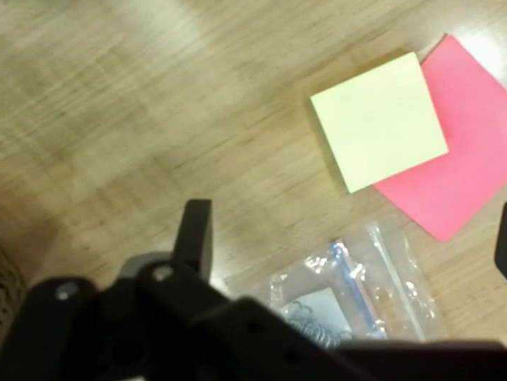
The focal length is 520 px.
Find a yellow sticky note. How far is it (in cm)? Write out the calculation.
Pixel: (375, 111)
Opposite edges: (330, 144), (431, 101)
Size in pixels = sqrt((431 - 330)^2 + (144 - 101)^2) = 110 px
Physical size: about 5.1 cm
Depth = focal length * physical size / size in pixels = 520 * 5.1 / 110 = 24.1 cm
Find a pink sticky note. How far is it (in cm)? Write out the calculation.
Pixel: (496, 136)
Opposite edges: (389, 199), (501, 85)
Size in pixels = sqrt((501 - 389)^2 + (199 - 85)^2) = 160 px
Physical size: about 7.7 cm
Depth = focal length * physical size / size in pixels = 520 * 7.7 / 160 = 25.0 cm
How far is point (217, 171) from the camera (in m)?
0.260
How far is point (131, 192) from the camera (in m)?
0.261
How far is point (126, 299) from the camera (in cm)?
11.1
